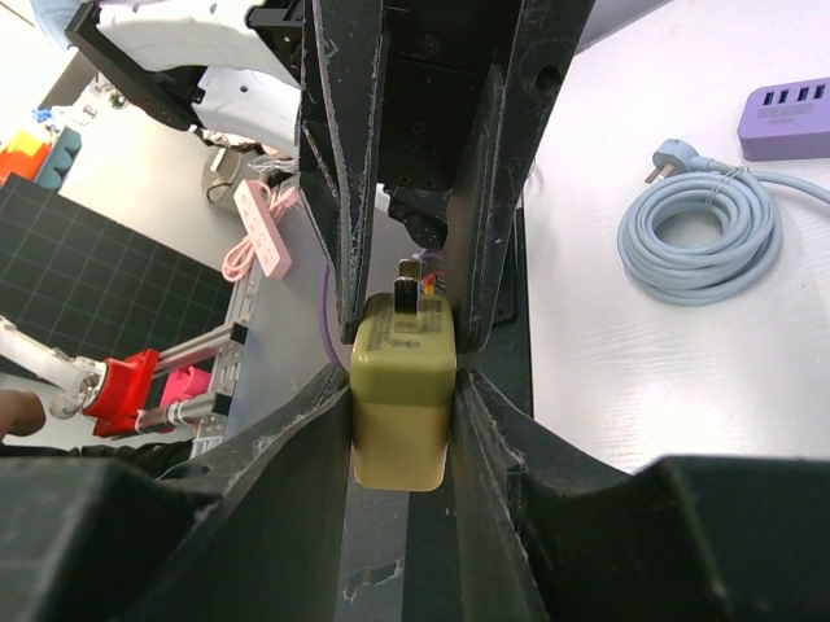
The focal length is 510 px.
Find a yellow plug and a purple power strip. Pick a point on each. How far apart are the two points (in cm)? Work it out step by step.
Yellow plug: at (405, 344), depth ≈ 12.9 cm
Purple power strip: at (785, 119), depth ≈ 37.3 cm
Difference across the image ≈ 31.6 cm
Depth difference = 37.3 − 12.9 = 24.4 cm
Straight-line distance = √(difference across the image² + depth difference²) = √(31.6² + 24.4²) = 39.9 cm
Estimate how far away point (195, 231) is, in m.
2.381
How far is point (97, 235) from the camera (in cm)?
197.4
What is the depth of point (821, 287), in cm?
34.1
